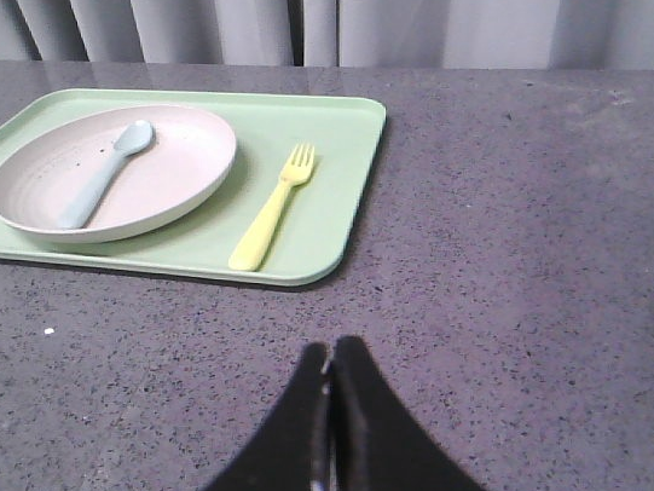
front-most of the surface at [330, 248], the surface at [241, 139]: the surface at [330, 248]
the surface at [21, 273] z distance from camera: 0.43 metres
range to the surface at [258, 319]: 0.38 metres
the surface at [554, 234] observed depth: 0.42 metres
